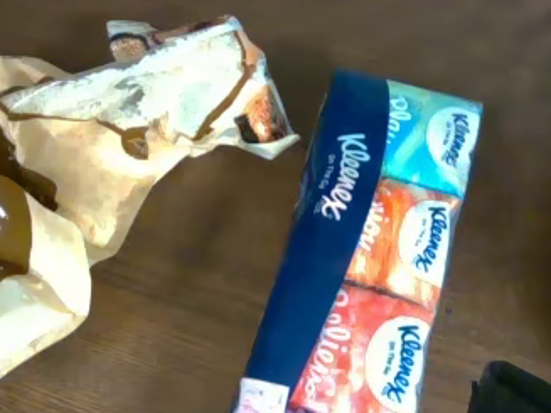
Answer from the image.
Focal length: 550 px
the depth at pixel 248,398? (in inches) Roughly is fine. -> roughly 8 in
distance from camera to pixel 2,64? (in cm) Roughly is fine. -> roughly 28 cm
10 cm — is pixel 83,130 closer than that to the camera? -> nope
